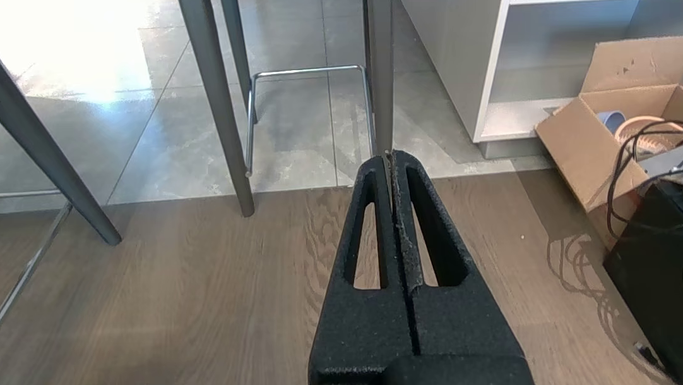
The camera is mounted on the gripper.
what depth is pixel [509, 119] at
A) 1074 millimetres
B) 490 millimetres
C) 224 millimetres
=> A
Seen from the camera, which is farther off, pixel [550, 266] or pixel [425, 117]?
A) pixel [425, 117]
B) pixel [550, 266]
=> A
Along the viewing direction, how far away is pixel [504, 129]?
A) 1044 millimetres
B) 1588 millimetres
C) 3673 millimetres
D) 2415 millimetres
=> A
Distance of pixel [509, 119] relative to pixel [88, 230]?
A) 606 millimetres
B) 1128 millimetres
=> B
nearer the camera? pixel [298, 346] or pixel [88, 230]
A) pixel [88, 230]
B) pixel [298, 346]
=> B
